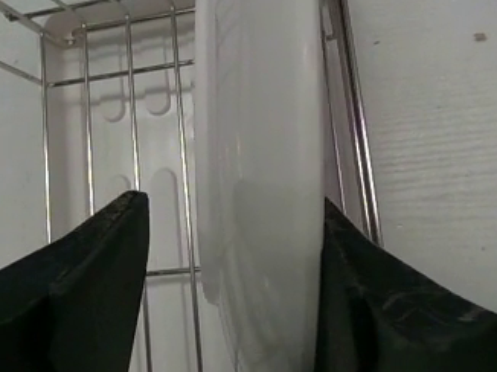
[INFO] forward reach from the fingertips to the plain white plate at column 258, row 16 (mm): 14
